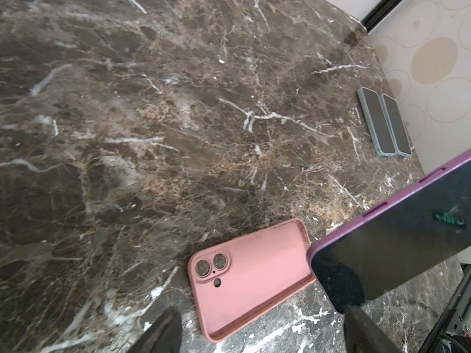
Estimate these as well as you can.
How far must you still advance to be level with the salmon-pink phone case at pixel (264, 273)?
Approx. 4.5 in.

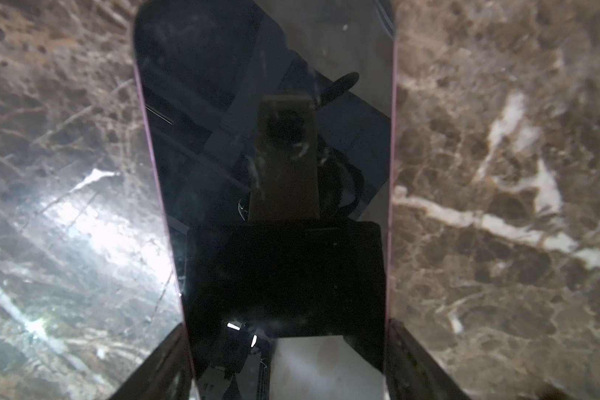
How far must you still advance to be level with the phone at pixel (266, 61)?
Approx. 0.7 in.

